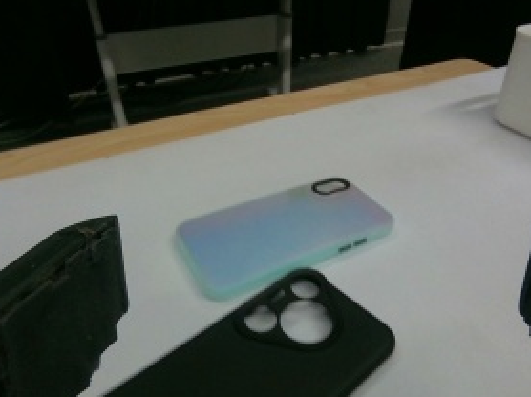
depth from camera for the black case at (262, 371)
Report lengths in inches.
Its depth is about 8.1 inches.

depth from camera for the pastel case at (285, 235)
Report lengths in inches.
Its depth is about 11.3 inches.

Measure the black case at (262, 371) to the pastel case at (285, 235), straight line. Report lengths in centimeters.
About 10.5 centimeters.

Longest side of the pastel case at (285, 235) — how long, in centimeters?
About 14.8 centimeters, I think.

